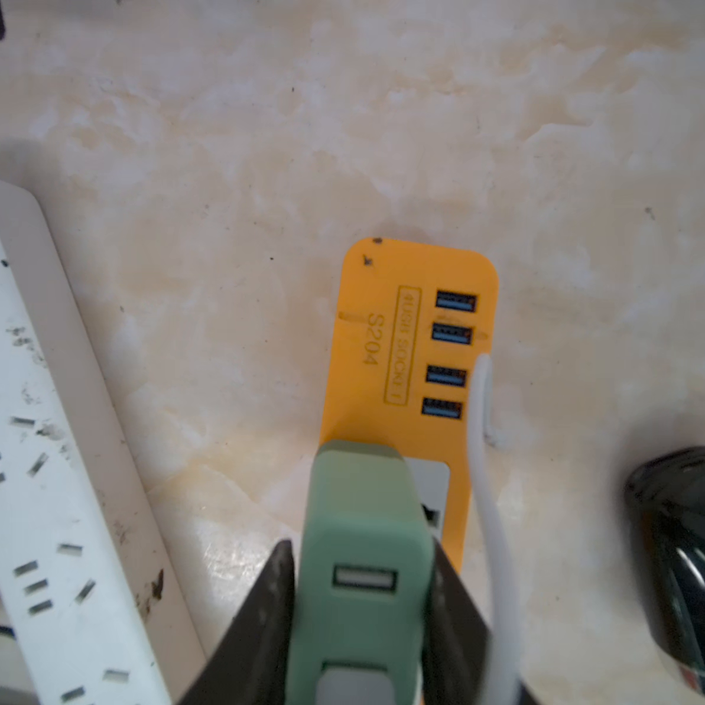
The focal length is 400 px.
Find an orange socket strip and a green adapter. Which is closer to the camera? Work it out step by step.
Orange socket strip: at (418, 296), depth ≈ 12.2 cm
Green adapter: at (366, 538), depth ≈ 7.7 cm
Comparison: 7.7 < 12.2
Closer to the camera: green adapter
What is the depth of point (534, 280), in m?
0.154
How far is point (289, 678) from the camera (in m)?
0.077
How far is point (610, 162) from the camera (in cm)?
15.4
